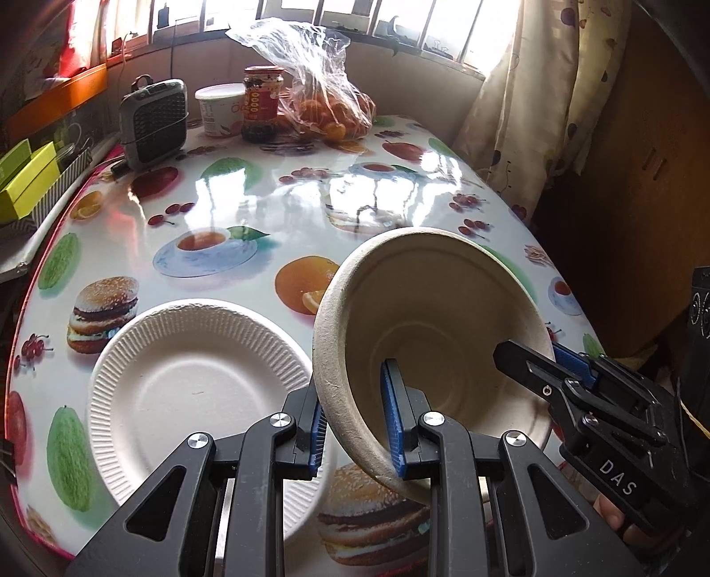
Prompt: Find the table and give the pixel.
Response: <275, 209>

